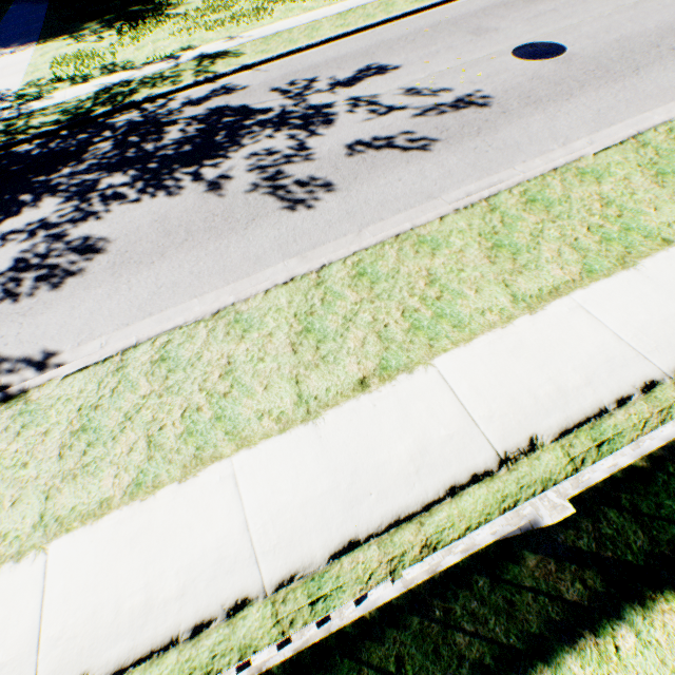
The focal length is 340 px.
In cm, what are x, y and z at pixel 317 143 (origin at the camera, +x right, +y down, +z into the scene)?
(-39, -388, 676)

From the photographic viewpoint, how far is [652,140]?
5109 mm

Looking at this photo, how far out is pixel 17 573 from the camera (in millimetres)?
2973

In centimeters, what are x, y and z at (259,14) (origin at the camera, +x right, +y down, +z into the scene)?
(-305, -1270, 1326)

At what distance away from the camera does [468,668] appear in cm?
231

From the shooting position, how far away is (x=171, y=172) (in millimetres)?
6965

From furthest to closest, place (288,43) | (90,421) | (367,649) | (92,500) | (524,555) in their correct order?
1. (288,43)
2. (90,421)
3. (92,500)
4. (524,555)
5. (367,649)

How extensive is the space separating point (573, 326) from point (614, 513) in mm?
1768

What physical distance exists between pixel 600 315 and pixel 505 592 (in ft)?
9.29

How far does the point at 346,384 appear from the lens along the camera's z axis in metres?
3.54

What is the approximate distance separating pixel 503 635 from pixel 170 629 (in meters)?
2.47

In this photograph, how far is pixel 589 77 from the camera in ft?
22.0

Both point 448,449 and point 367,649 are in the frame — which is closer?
point 367,649

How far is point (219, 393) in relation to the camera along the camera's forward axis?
3699mm

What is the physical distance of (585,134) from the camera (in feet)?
18.5

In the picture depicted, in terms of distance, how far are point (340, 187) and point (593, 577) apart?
5770mm

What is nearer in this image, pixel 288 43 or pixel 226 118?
pixel 226 118

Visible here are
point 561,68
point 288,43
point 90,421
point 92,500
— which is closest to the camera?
point 92,500

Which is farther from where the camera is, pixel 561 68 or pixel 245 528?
pixel 561 68

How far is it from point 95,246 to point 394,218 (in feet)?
16.8

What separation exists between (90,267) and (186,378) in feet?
10.7

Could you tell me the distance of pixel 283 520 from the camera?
2.90 metres

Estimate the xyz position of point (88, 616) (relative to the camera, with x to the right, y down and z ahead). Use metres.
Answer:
(-2.01, 2.24, 2.71)
